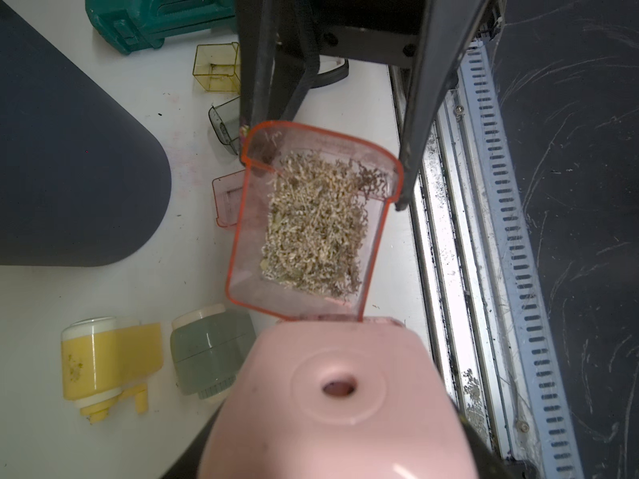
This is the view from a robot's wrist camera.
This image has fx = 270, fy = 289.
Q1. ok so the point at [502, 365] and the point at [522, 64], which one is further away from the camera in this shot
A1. the point at [522, 64]

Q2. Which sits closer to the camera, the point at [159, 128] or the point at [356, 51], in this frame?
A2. the point at [356, 51]

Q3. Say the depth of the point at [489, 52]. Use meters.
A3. 0.346 m

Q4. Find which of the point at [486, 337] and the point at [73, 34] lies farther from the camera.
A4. the point at [73, 34]

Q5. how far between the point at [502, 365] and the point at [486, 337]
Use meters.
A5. 0.031 m

